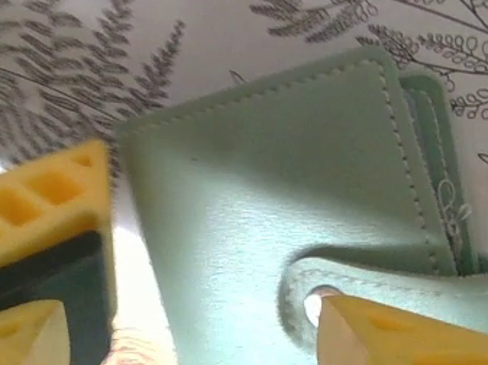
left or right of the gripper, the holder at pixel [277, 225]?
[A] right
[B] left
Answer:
A
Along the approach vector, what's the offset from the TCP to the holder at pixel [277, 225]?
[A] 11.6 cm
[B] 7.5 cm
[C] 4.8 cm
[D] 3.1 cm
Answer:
D
